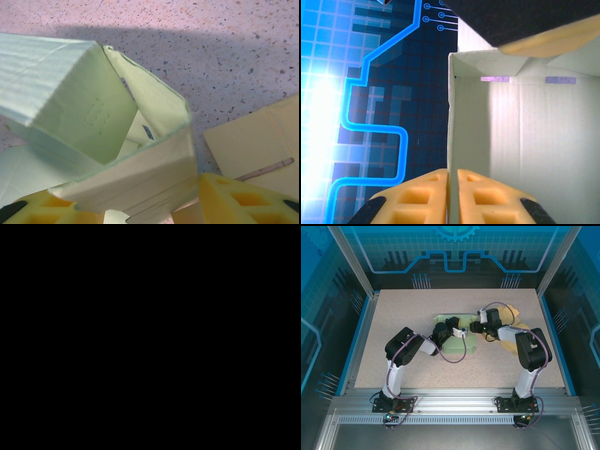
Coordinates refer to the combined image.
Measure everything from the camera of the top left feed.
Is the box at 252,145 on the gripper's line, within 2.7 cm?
Nope.
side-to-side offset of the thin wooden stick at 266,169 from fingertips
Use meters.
Right by 0.073 m.
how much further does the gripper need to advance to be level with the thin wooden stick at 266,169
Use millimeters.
21 mm.
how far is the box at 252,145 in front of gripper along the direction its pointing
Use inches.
1.3 in.
